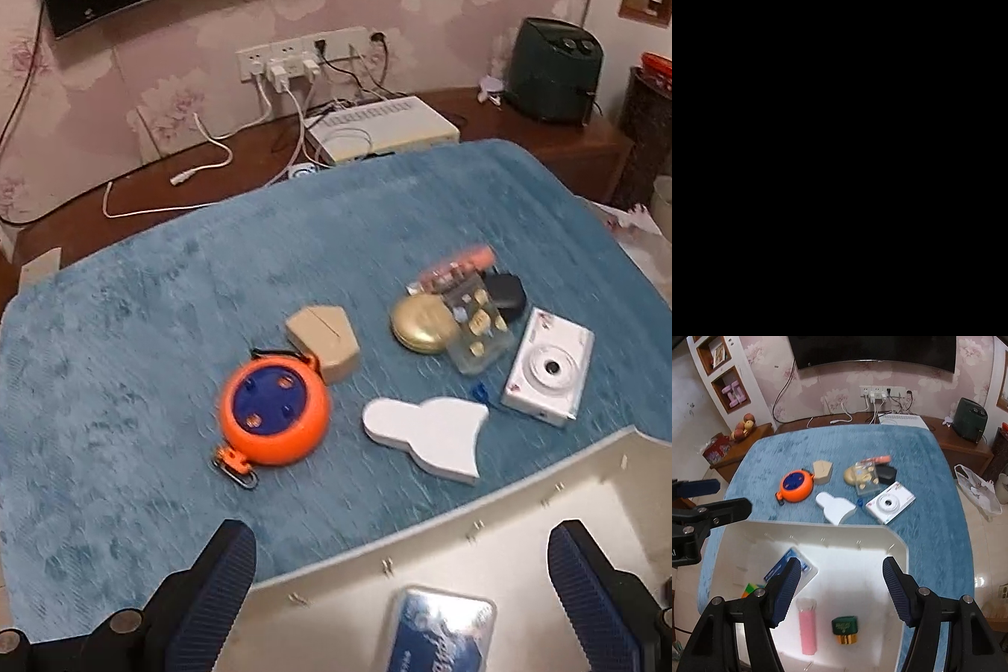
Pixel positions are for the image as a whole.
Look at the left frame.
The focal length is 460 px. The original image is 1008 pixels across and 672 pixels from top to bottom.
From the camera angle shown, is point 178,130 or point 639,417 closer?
point 639,417

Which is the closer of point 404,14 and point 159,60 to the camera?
point 159,60

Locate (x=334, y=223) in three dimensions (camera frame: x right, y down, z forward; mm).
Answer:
(-3, -111, 444)

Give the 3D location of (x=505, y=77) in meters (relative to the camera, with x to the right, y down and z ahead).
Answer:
(0.500, -0.854, 1.239)

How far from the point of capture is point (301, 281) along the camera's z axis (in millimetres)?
404

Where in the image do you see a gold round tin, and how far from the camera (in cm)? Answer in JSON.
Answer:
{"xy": [425, 326], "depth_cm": 34.7}

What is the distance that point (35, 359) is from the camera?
389mm

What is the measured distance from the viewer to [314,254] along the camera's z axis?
1.382 feet

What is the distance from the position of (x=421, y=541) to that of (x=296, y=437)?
106 millimetres

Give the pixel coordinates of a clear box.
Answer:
[478, 326]

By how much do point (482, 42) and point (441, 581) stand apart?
1402 millimetres

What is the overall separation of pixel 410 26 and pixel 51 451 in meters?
1.25

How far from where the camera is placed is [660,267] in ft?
3.69

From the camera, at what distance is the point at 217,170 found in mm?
1036

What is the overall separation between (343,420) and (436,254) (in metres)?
0.18

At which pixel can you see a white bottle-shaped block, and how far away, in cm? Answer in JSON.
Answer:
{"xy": [427, 435], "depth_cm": 29.5}

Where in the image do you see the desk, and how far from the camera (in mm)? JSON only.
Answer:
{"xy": [112, 370], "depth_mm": 370}

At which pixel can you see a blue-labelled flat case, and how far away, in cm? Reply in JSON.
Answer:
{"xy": [438, 657], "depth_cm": 20.1}

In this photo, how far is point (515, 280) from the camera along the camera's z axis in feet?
1.19

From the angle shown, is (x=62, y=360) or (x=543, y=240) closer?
(x=62, y=360)

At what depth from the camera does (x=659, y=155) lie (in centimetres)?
112.0

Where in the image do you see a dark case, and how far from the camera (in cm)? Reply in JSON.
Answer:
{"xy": [505, 291], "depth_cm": 35.5}

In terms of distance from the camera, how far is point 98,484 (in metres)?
0.31
